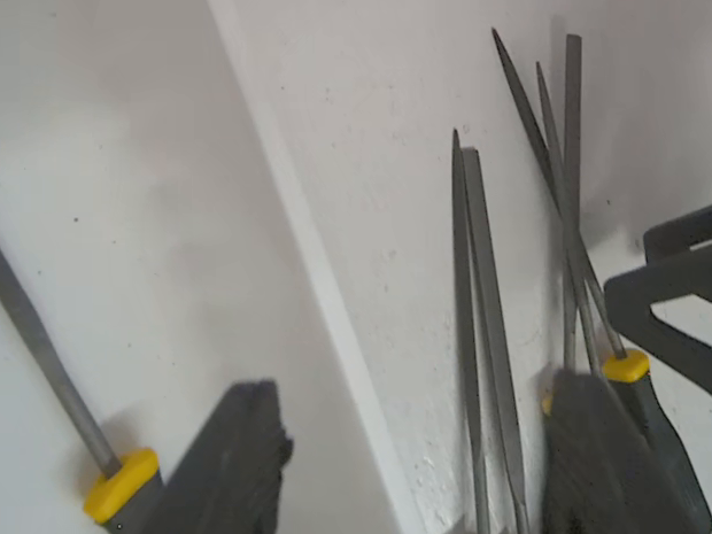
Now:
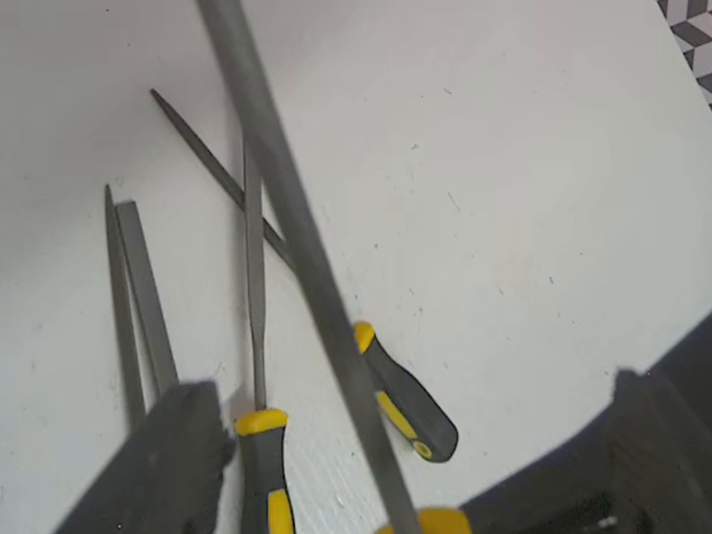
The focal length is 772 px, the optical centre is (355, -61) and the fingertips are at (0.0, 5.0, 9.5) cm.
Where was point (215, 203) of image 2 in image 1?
[531, 171]
